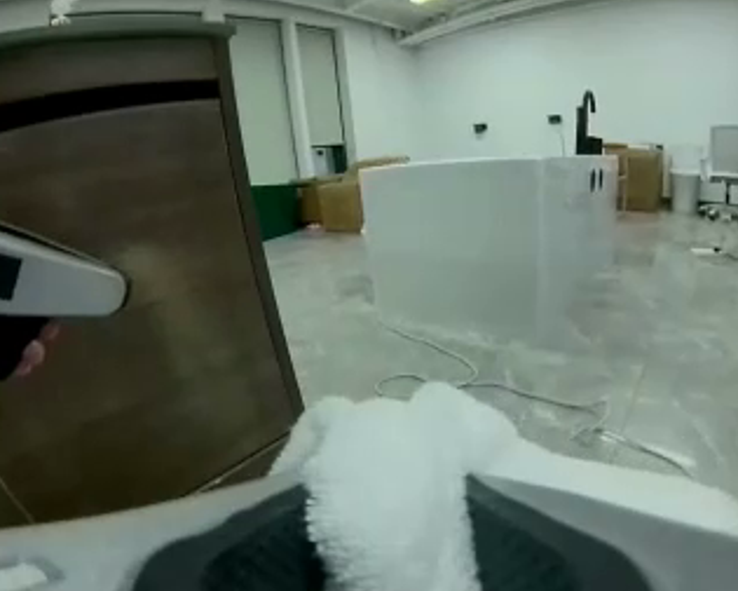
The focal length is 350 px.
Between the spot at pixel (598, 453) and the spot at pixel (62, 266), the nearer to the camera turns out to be the spot at pixel (62, 266).
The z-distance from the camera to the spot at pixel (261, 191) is 3378 mm.
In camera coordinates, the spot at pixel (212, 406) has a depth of 425 mm.
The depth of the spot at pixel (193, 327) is 395 mm.
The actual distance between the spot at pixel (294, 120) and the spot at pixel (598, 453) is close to 4594 mm.
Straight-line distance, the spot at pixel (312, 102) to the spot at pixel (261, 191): 1857 mm.
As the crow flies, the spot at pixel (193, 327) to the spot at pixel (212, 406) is 109 mm.
